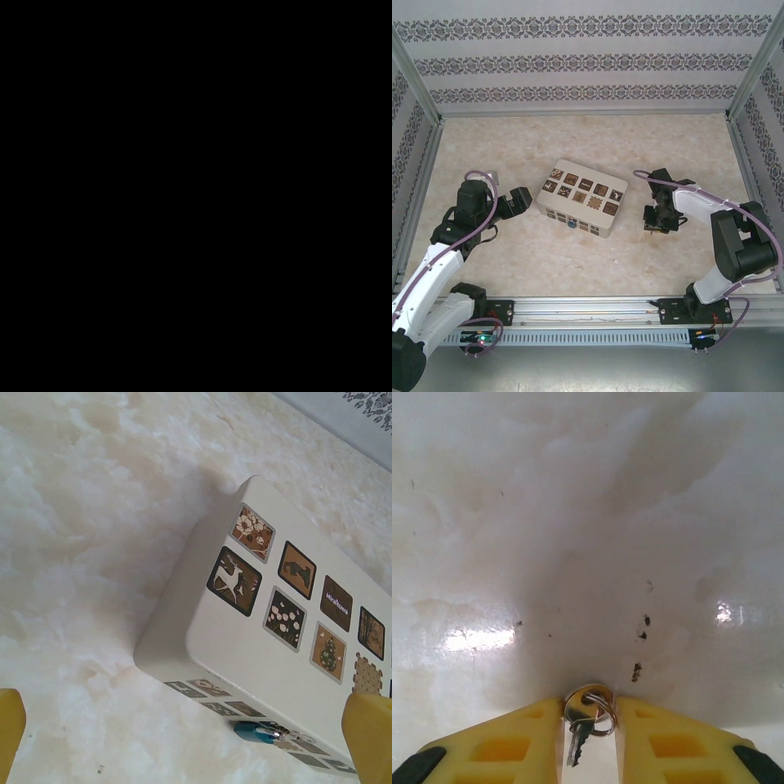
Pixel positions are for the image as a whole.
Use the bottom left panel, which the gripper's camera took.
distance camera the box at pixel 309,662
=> 9.4 inches.
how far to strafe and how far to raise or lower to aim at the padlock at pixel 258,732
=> Right 2.4 inches and down 5.5 inches.
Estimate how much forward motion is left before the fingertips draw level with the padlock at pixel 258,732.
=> 4.3 inches.
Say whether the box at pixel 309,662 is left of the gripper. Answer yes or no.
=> No.
